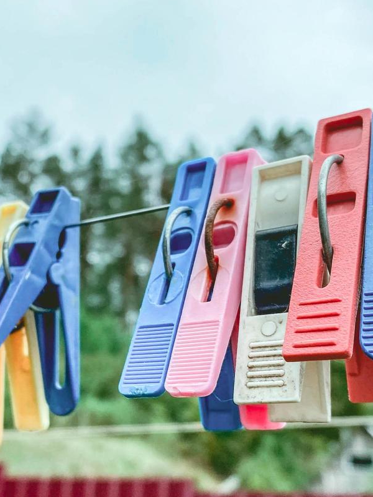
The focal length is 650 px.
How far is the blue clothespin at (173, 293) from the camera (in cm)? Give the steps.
Edges: (196, 159), (139, 398)
Physical size: about 6.3 cm
Size in pixels = sqrt((196 - 139)^2 + (398 - 159)^2) = 246 px
Distance = focal length * physical size / size in pixels = 650 * 6.3 / 246 = 16.6 cm
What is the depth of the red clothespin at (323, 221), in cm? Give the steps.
Edges: (352, 112), (317, 360)
Physical size: about 5.5 cm
Size in pixels = sqrt((352 - 317)^2 + (360 - 112)^2) = 250 px
Distance = focal length * physical size / size in pixels = 650 * 5.5 / 250 = 14.3 cm
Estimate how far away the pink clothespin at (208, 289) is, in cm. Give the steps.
Edges: (248, 149), (189, 398)
Physical size: about 6.3 cm
Size in pixels = sqrt((248 - 189)^2 + (398 - 149)^2) = 256 px
Distance = focal length * physical size / size in pixels = 650 * 6.3 / 256 = 16.0 cm
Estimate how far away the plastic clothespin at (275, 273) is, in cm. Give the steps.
Edges: (281, 160), (281, 425)
Physical size: about 6.4 cm
Size in pixels = 425 - 160 = 265 px
Distance = focal length * physical size / size in pixels = 650 * 6.4 / 265 = 15.7 cm
